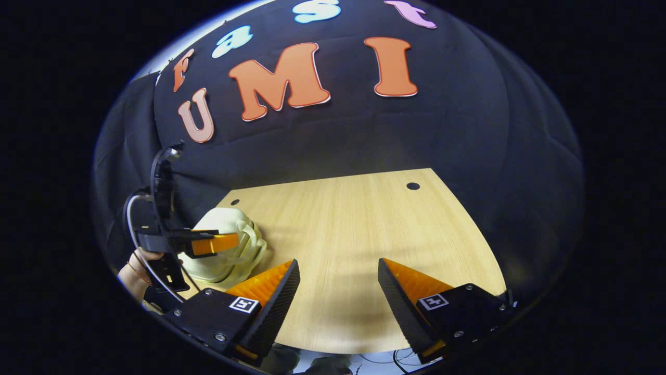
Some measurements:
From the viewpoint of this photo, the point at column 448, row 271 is 27.6 centimeters away.
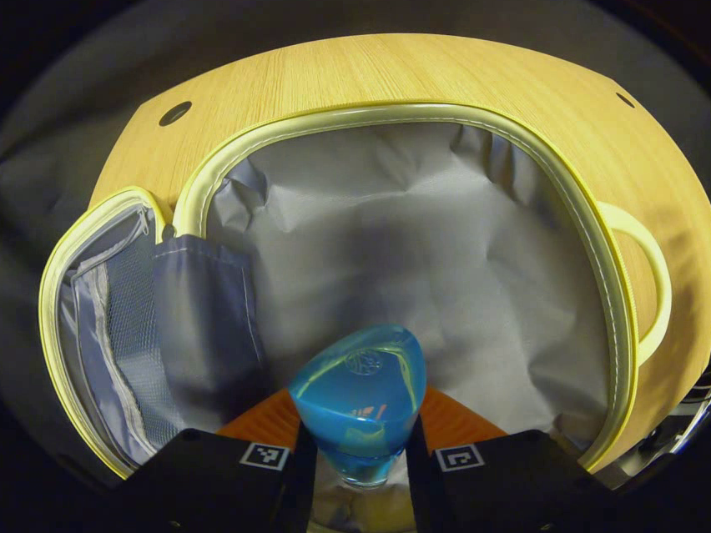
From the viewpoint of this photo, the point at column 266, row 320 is 17.3 centimeters away.
